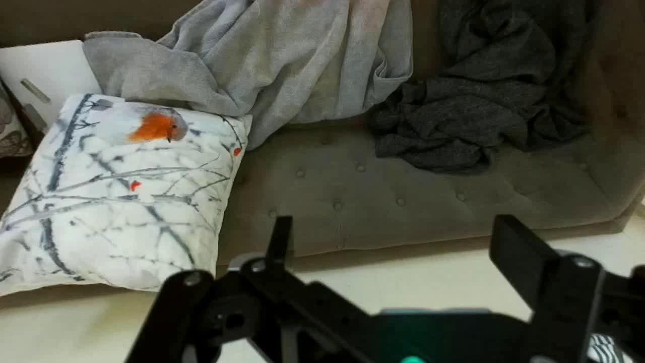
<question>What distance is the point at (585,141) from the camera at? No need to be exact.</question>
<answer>102 centimeters.</answer>
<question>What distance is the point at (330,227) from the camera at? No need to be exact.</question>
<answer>91 centimeters.</answer>
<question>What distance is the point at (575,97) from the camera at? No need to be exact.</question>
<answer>101 centimeters.</answer>
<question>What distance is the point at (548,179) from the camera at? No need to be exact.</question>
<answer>102 centimeters.</answer>
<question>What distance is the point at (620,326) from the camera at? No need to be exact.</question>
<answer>11 centimeters.</answer>
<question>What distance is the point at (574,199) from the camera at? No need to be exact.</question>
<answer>100 centimeters.</answer>
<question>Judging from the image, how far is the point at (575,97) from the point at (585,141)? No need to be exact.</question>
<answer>13 centimeters.</answer>
